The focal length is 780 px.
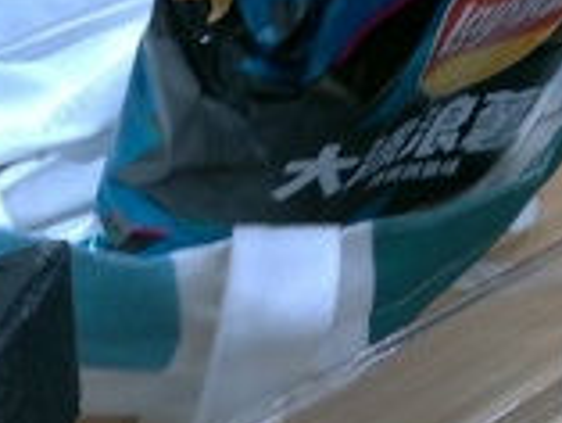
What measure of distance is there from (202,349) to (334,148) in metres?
0.06

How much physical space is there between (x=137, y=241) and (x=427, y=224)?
0.328 ft

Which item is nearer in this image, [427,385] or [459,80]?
[459,80]

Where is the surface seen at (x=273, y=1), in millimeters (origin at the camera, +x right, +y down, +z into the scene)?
(-2, -47, 176)

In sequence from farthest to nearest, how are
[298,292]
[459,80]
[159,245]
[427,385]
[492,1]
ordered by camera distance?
1. [427,385]
2. [159,245]
3. [459,80]
4. [492,1]
5. [298,292]

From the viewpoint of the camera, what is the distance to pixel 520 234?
340mm

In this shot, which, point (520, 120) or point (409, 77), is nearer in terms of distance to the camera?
point (409, 77)

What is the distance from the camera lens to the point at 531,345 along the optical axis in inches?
11.52

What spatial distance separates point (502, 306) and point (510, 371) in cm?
3.1

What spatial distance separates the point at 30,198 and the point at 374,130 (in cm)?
17.0

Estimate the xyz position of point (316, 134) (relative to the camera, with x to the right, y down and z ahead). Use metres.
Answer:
(0.008, -0.018, 0.190)

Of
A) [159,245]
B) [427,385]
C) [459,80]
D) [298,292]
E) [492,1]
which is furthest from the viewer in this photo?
[427,385]

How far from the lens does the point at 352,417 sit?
264mm

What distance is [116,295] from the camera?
0.538 ft

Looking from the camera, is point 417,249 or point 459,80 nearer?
point 417,249

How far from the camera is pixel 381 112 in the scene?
192mm

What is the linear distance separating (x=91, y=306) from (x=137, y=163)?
3.17 inches

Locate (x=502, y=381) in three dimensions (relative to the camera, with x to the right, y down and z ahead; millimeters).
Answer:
(79, 61, 279)

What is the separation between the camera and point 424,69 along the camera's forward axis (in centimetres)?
18.8

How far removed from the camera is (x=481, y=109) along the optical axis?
231 mm

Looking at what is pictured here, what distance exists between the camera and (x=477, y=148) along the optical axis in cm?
24.5

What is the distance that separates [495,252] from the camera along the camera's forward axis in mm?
330
